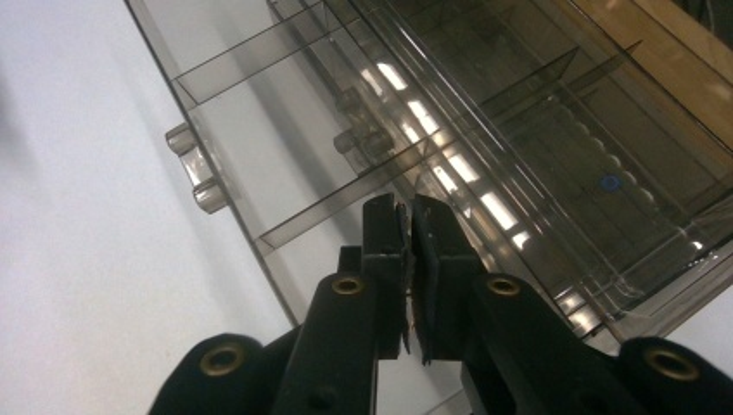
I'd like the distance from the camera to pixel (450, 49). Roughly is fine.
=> 0.25 metres.
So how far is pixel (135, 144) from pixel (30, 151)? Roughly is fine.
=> 0.06 metres.
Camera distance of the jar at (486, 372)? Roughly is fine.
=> I don't see any jar in this image.
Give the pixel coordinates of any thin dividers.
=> (346, 196)
